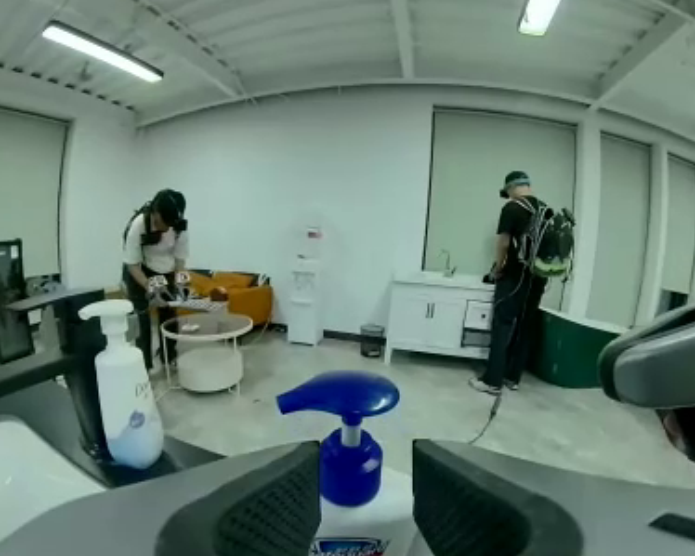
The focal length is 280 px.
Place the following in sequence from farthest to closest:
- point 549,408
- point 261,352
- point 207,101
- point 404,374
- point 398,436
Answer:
1. point 207,101
2. point 261,352
3. point 404,374
4. point 549,408
5. point 398,436

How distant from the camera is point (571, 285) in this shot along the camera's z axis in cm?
260.7

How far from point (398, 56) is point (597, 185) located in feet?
8.47

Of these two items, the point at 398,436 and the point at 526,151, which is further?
the point at 526,151

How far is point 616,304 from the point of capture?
2.53 meters

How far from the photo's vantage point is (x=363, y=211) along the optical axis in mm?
3089

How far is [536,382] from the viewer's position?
2.12 m

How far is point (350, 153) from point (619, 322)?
3.81 m

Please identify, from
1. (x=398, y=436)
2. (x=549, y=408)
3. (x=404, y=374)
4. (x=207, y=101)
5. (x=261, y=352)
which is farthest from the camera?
(x=207, y=101)

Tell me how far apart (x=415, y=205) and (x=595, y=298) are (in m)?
2.40

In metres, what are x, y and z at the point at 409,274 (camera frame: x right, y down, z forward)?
(0.617, -0.042, 2.754)

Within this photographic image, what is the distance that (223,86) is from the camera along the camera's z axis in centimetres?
285.7

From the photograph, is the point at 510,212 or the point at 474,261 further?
the point at 474,261

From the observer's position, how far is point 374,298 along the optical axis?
10.177 ft

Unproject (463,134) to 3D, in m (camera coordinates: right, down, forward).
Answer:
(1.278, -1.648, 2.892)

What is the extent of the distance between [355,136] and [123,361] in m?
3.30

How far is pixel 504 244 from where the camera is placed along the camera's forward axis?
187.4 cm

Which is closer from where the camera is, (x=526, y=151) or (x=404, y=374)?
(x=404, y=374)

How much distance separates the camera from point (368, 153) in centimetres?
303.4

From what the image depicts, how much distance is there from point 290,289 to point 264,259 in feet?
2.29

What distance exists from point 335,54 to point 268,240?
2.22 meters

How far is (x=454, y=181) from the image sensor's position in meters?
2.96

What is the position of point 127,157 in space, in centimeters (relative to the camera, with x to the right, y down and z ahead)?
(-325.1, -184.3, 352.3)
